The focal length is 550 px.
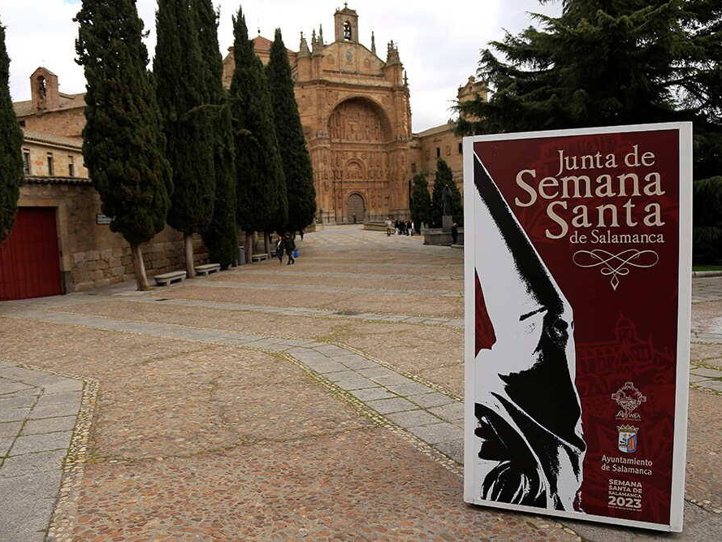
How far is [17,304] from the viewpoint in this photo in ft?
40.8

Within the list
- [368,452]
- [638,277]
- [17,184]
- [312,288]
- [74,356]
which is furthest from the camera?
[312,288]

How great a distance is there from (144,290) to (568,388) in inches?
519

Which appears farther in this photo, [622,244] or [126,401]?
[126,401]

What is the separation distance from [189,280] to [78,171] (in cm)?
1909

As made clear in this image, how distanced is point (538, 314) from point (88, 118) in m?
13.3

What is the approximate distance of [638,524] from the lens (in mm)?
2626

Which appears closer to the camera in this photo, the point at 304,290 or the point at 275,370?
the point at 275,370

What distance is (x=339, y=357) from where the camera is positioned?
6335mm

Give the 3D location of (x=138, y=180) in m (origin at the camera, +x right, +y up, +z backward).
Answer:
(-5.40, 2.19, -13.28)

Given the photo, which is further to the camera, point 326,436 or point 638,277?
point 326,436

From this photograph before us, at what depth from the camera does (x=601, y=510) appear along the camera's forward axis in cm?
268

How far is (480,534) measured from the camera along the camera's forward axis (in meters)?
2.67

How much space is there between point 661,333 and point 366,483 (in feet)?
5.88

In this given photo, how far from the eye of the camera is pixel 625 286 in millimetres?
2536

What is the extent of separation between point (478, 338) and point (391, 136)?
61.1 meters

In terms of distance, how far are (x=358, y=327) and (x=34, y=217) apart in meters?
10.1

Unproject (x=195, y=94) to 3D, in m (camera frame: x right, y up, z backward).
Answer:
(-4.92, 5.24, -16.27)

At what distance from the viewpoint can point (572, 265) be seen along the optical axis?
2609mm

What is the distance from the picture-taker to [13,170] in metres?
11.1

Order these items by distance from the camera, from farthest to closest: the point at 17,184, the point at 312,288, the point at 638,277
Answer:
the point at 312,288 → the point at 17,184 → the point at 638,277

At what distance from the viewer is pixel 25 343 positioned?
779 cm

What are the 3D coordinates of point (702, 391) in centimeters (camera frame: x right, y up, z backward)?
(301, -106, -485)
